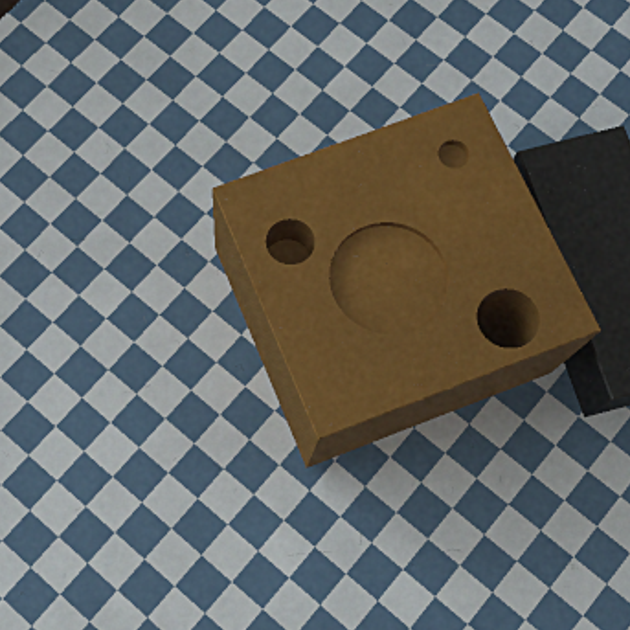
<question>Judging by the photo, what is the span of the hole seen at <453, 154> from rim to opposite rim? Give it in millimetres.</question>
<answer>13 mm</answer>
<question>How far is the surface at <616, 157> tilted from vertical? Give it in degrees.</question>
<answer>90°</answer>
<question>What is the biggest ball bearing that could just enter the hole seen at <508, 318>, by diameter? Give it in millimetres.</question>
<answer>25 mm</answer>
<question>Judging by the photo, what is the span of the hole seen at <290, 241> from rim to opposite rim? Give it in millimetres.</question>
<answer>20 mm</answer>
